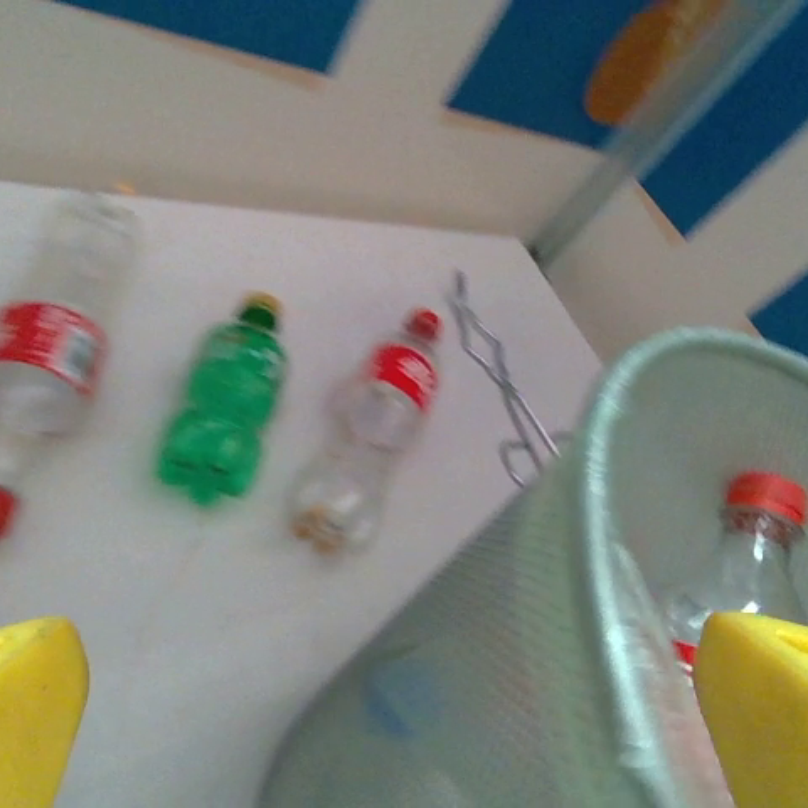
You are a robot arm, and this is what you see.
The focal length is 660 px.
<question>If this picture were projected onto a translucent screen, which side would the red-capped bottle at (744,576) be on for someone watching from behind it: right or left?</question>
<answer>left</answer>
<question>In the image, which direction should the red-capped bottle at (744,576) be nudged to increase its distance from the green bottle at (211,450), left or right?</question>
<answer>right</answer>
